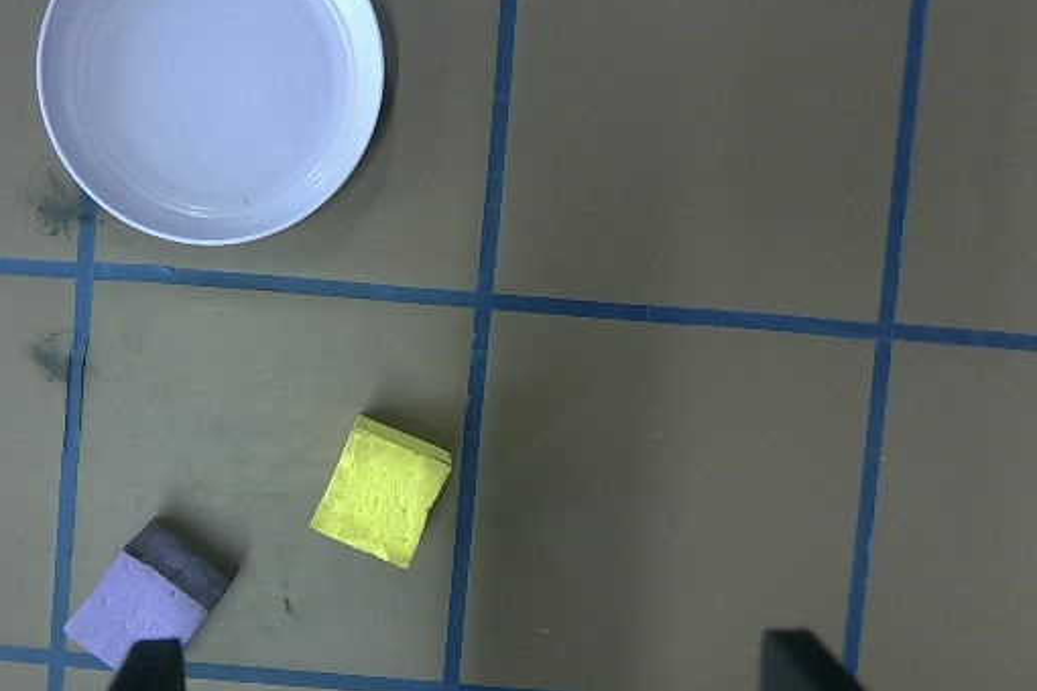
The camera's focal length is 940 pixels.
true width of the purple block seen at column 149, row 592	6.0 centimetres.
the yellow block seen at column 379, row 492 depth estimate	51.1 centimetres.
depth at the plate seen at column 210, row 70	55.9 centimetres.
the purple block seen at column 149, row 592 depth (from camera)	51.2 centimetres.
